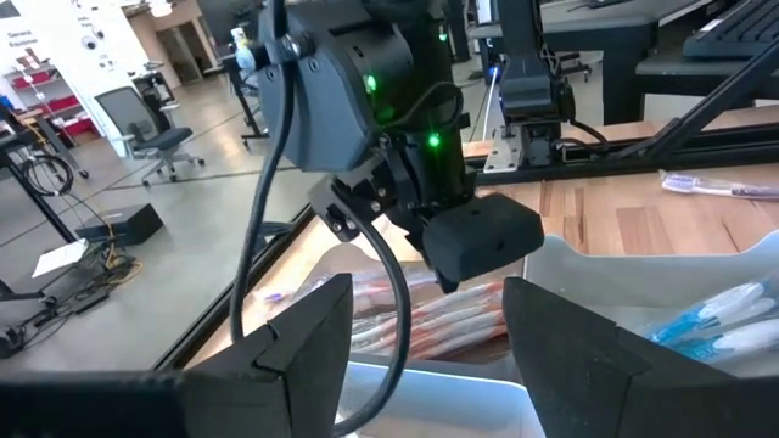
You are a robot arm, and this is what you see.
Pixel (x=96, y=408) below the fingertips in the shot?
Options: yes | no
yes
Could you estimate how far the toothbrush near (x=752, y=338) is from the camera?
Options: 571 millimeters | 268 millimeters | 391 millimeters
268 millimeters
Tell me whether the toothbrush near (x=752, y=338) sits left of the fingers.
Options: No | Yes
No
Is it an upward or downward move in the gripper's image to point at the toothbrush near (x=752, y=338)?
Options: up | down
down
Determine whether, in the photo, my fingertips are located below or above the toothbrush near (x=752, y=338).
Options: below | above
above
